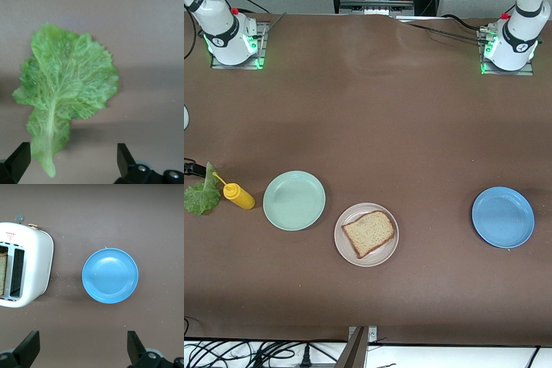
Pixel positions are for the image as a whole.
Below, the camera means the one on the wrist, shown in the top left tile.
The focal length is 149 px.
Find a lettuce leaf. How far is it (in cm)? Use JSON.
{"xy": [65, 89], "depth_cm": 17.1}
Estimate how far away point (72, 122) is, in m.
0.202
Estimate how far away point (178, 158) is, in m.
0.210
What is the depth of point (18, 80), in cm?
19.0
